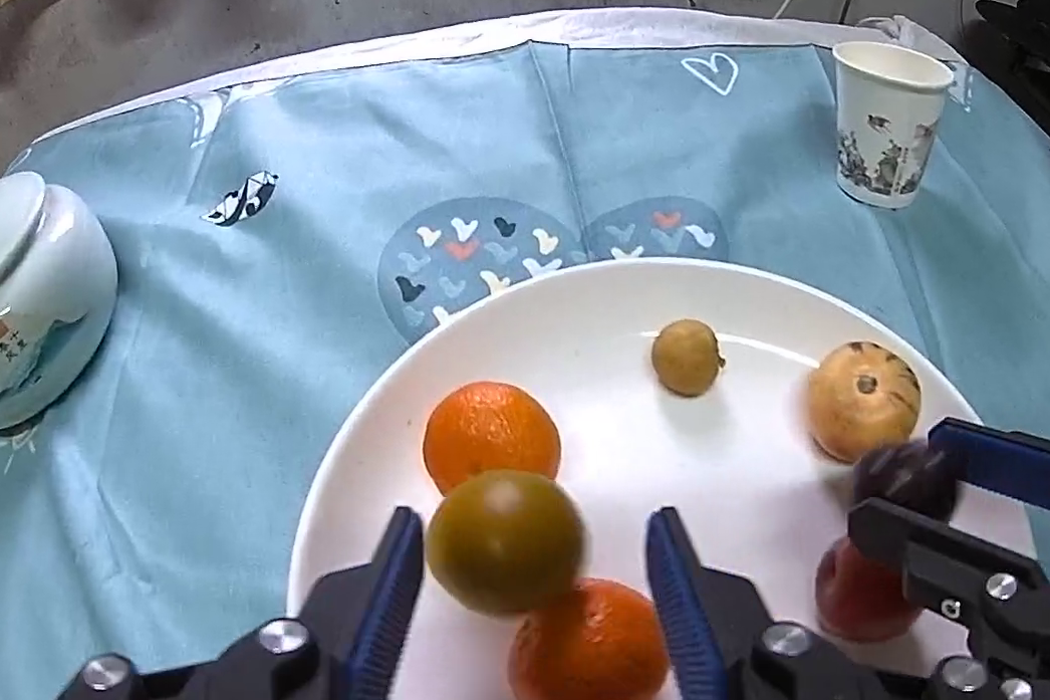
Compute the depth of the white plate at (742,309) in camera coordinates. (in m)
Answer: 0.241 m
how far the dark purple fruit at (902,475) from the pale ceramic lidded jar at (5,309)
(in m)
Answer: 0.331 m
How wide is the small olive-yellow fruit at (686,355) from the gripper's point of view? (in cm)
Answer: 2.6 cm
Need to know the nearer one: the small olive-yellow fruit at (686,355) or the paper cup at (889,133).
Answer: the small olive-yellow fruit
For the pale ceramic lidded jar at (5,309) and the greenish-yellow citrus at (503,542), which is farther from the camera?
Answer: the pale ceramic lidded jar
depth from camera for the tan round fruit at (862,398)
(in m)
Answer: 0.199 m
